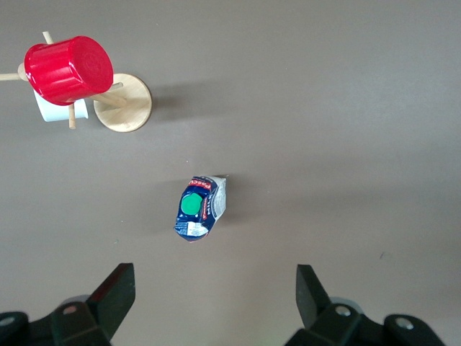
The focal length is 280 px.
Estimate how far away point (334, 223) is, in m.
0.645
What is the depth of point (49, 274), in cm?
67.0
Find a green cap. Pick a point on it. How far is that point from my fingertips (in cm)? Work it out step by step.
Where the fingertips would meet: at (215, 281), depth ≈ 16.4 cm
Green cap: at (191, 203), depth ≈ 44.9 cm
Ahead = object depth − fingertip depth = 44.9 − 16.4 = 28.5 cm
Right of the fingertips ≈ -5.6 cm
Down from the fingertips ≈ -1.8 cm
Distance = √(ahead² + right² + down²) = √(28.5² + (-5.6)² + (-1.8)²) = 29.1 cm
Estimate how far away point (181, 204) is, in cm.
45.3
